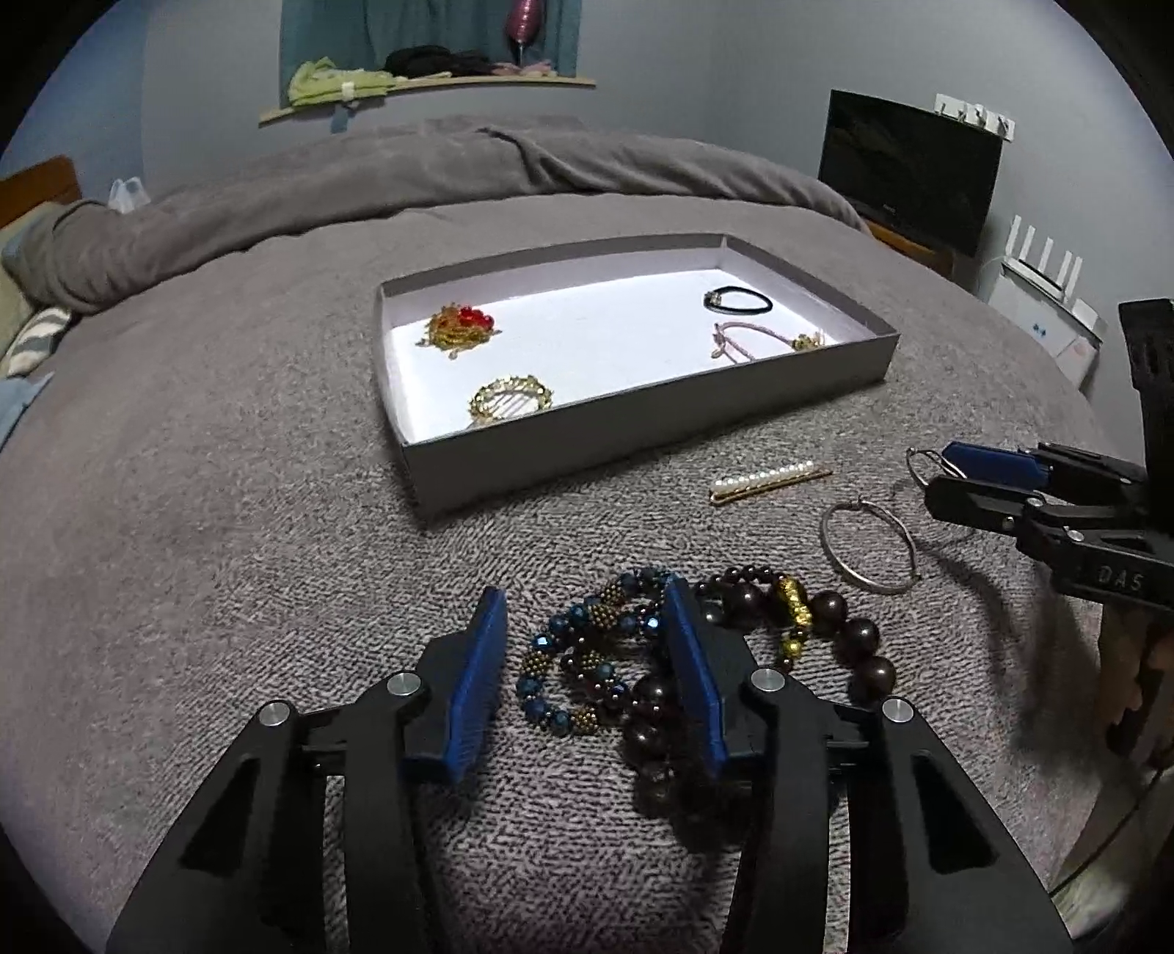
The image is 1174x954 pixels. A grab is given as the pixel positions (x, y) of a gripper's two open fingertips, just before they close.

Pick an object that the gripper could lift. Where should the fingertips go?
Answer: [[734, 732], [847, 560]]

